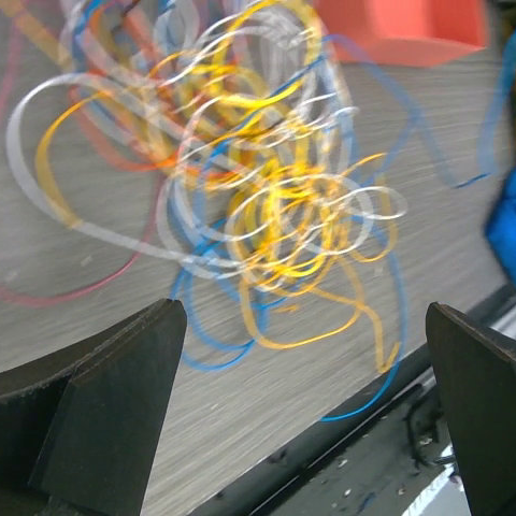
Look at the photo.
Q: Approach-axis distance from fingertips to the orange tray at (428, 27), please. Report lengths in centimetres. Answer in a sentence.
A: Along where the gripper points, the separation between its tips and the orange tray at (428, 27) is 39.6 centimetres.
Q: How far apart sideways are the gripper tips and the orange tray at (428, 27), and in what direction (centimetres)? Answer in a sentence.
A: Taken left-right from the claw, the orange tray at (428, 27) is located 12.9 centimetres to the right.
